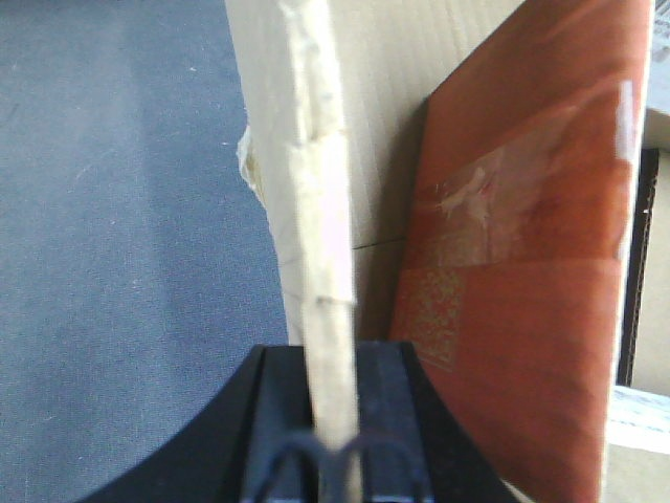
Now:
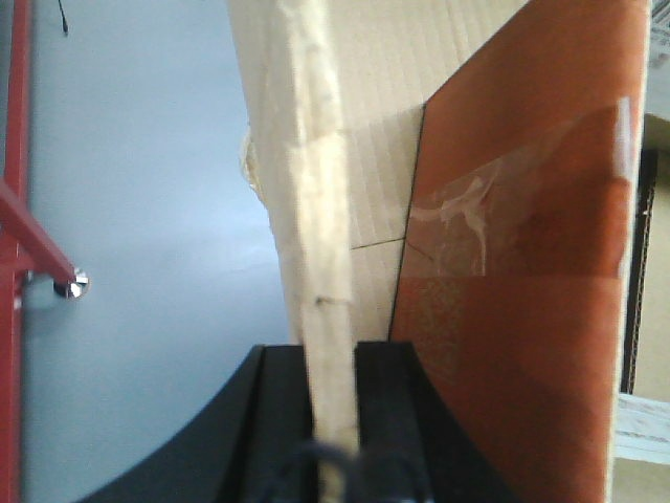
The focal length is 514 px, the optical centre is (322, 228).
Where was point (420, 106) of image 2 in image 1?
[420, 104]
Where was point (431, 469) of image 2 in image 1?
on the gripper
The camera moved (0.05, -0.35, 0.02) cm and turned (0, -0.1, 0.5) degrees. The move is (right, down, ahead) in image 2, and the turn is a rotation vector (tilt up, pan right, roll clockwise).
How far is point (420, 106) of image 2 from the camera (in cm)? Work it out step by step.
Same point in image 1: (420, 104)
Lens distortion: small
With the camera's turn undone = (420, 104) rotated by (0, 0.1, -0.5) degrees = (420, 103)
Disparity in y = 103 - 106 = -3 px, too small to triangulate
Depth ≈ 28.8 cm
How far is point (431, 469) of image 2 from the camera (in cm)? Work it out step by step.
Same point in image 1: it moves with the camera, so can't triangulate
Depth ≈ 7.5 cm
